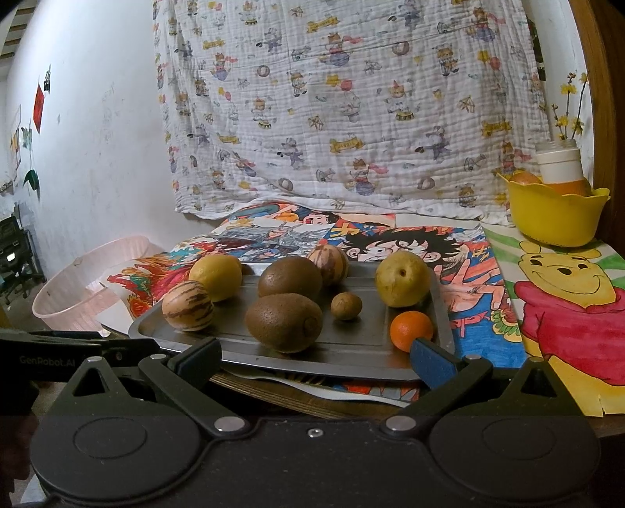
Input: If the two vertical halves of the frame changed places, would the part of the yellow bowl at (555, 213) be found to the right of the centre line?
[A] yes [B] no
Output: [B]
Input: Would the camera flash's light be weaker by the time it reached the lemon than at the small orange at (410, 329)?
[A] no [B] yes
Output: [B]
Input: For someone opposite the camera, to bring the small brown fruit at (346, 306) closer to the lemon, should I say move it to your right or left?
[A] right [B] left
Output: [A]
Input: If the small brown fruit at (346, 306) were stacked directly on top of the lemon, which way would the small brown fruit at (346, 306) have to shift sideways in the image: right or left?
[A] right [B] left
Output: [B]
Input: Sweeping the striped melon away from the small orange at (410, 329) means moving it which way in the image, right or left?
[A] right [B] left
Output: [B]
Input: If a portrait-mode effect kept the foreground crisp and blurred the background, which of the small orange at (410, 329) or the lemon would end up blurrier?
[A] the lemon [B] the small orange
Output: [A]
